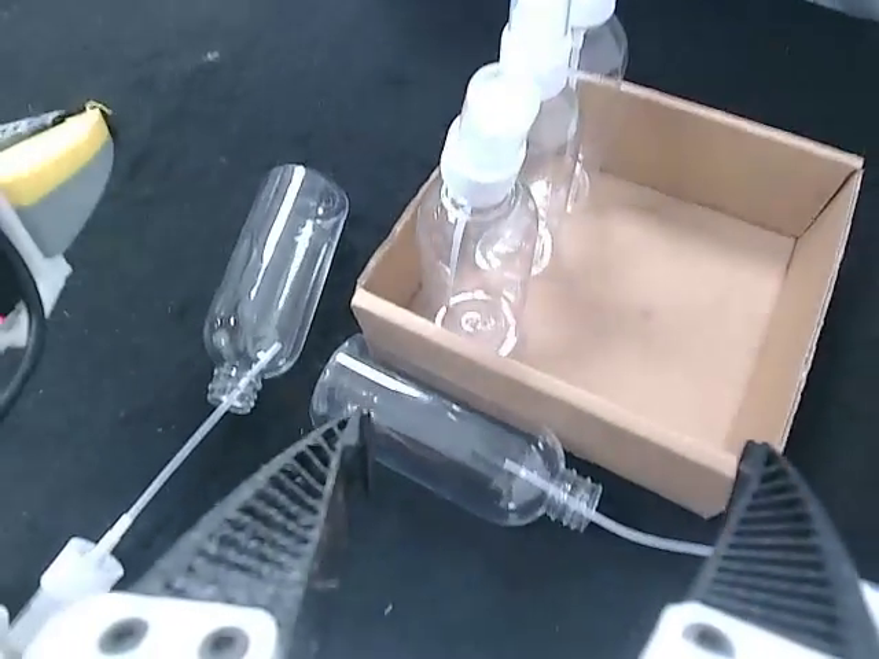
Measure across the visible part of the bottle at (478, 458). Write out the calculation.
Real span ≈ 11.4 cm
Edge pixels: (320, 375), (576, 509)
Span in pixels = √((576 - 320)² + (509 - 375)²) = 289 px
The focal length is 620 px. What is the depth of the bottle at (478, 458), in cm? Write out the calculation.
Distance from the camera = focal length × real span / span in pixels = 620 × 11.4 / 289 = 24.5 cm
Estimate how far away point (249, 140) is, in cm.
35.1
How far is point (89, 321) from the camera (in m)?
0.306
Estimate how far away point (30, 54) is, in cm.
39.8
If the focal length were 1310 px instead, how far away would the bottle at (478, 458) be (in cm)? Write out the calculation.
Distance from the camera = focal length × real span / span in pixels = 1310 × 11.4 / 289 = 51.7 cm
